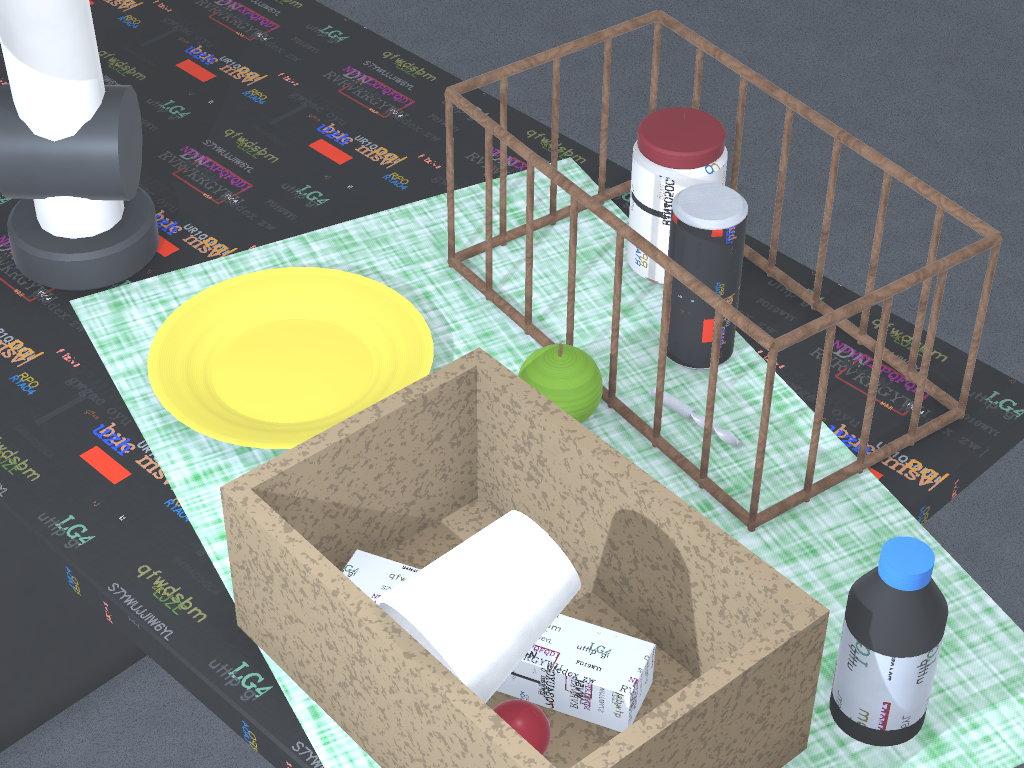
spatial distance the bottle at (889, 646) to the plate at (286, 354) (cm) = 52
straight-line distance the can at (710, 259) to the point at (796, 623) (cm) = 35
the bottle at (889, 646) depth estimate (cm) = 108
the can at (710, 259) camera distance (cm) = 133
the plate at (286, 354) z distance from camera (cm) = 140
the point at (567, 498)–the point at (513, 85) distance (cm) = 235
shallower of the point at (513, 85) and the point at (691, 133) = point at (691, 133)
